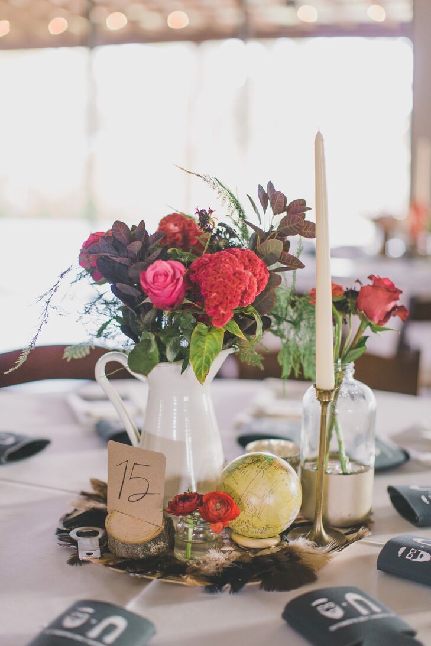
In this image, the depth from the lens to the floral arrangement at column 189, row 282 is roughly 110.1 centimeters.
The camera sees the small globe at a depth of 112.2 centimeters.
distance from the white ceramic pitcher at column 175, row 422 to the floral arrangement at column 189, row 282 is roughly 17.9 centimeters
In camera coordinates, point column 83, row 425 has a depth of 161.8 centimeters.
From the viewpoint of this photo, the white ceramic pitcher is 117.4 centimeters away.
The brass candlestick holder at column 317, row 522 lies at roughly 115.1 centimeters from the camera.
